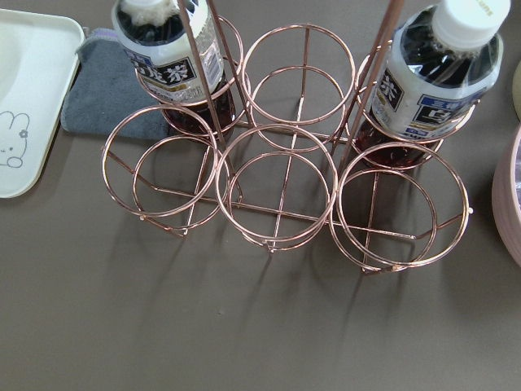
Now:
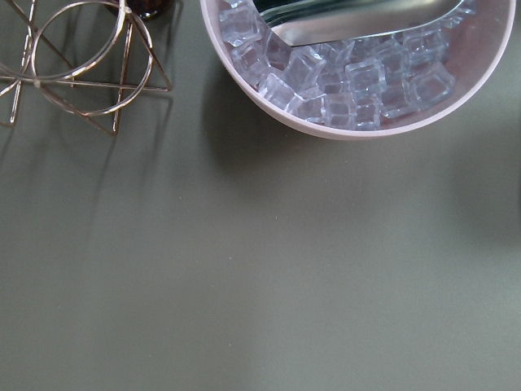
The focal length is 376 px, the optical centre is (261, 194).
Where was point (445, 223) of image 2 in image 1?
out of view
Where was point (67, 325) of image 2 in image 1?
out of view
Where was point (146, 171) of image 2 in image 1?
[391, 310]
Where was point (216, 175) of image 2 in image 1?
[457, 321]
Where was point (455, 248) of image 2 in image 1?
out of view
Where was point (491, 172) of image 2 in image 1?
out of view
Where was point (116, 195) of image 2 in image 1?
[363, 330]
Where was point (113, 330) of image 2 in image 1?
out of view
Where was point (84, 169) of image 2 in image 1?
[333, 301]
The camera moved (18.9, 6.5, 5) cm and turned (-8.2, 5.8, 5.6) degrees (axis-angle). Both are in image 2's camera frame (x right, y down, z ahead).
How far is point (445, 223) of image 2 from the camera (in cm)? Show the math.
Same point in image 1: out of view, so can't triangulate
Estimated depth ≈ 31.9 cm
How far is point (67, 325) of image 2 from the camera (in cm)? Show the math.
Same point in image 1: out of view, so can't triangulate
Estimated depth ≈ 30.8 cm
